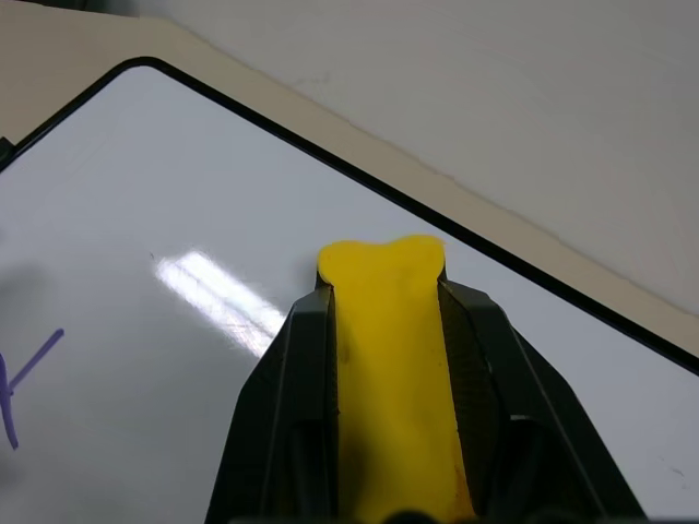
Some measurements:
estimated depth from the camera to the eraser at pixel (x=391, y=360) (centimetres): 9.3
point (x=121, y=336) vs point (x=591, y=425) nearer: point (x=591, y=425)
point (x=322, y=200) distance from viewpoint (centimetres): 13.6
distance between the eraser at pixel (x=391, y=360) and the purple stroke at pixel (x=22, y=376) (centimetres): 10.2
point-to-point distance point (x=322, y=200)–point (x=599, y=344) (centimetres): 8.9
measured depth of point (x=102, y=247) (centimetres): 13.2
